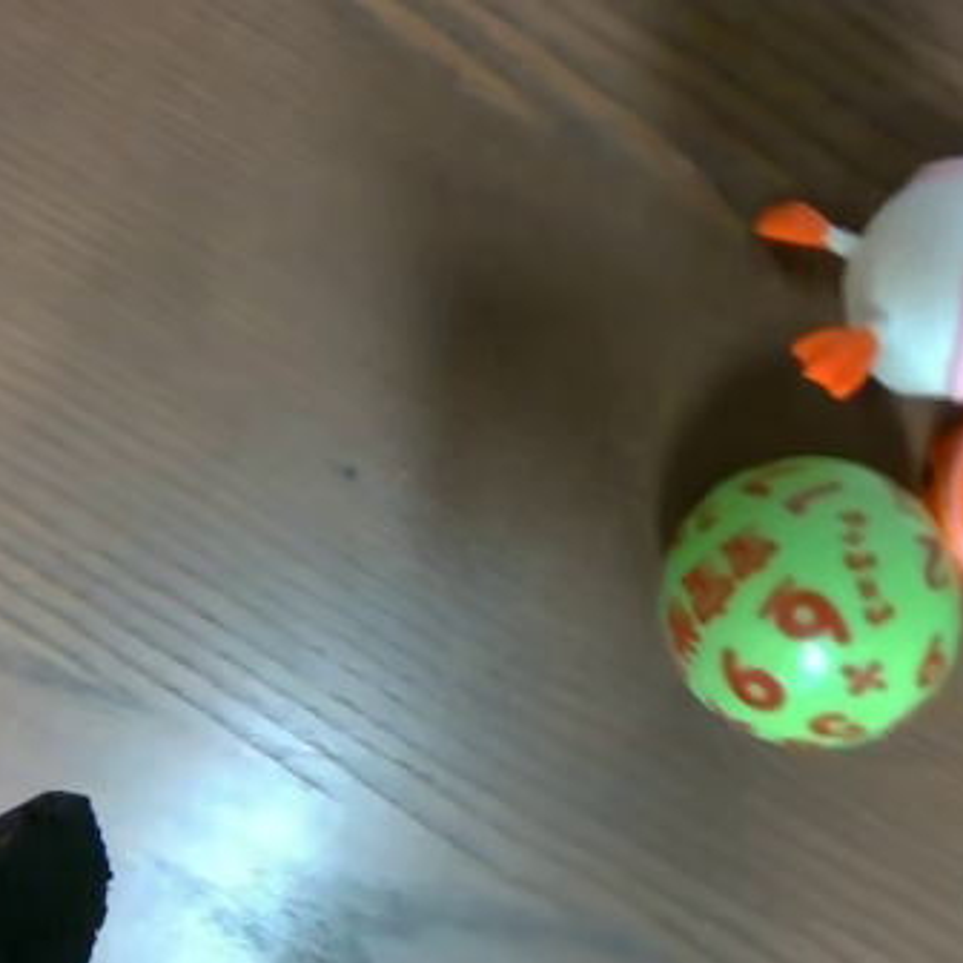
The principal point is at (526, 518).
Report x, y, z in meters for the green ball, relative to the camera, with axes x right, y down, z forward.
Answer: (0.057, 0.013, 0.186)
